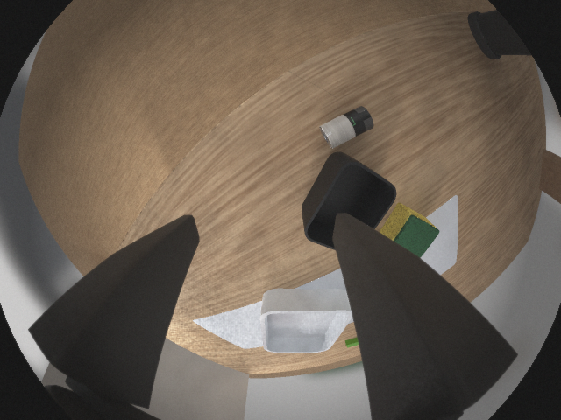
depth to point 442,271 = 285 millimeters
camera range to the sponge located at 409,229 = 185 millimeters
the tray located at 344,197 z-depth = 210 millimeters
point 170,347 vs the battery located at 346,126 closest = The battery located at 346,126
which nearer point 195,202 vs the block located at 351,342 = Point 195,202
